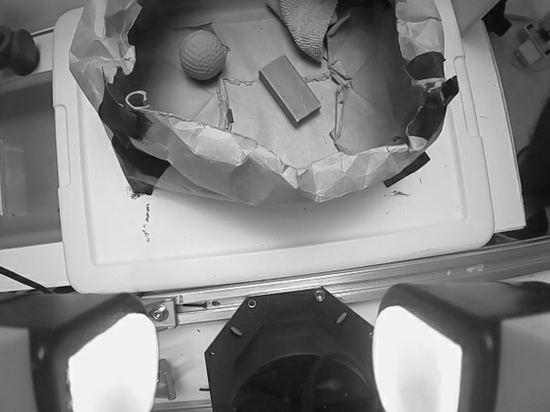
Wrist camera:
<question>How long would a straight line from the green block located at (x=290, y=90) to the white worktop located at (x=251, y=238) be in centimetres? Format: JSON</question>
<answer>{"result_cm": 14.1}</answer>
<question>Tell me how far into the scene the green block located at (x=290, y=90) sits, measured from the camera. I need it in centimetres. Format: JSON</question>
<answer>{"result_cm": 27.6}</answer>
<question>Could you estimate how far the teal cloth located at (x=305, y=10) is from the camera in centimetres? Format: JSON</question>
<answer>{"result_cm": 26.4}</answer>
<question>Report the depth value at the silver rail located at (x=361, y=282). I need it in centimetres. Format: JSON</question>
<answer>{"result_cm": 27.9}</answer>
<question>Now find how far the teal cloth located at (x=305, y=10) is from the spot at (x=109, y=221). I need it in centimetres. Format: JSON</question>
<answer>{"result_cm": 26.7}</answer>
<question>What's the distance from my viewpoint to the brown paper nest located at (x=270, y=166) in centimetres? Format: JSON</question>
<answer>{"result_cm": 16.4}</answer>
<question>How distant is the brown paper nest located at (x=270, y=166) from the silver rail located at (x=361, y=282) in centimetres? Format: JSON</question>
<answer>{"result_cm": 16.9}</answer>
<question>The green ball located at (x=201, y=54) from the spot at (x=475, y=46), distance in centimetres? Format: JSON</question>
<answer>{"result_cm": 27.6}</answer>
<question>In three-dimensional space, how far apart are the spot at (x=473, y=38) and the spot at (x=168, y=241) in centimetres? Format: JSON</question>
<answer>{"result_cm": 36.9}</answer>
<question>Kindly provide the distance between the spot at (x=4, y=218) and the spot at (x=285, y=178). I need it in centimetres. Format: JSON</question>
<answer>{"result_cm": 32.6}</answer>
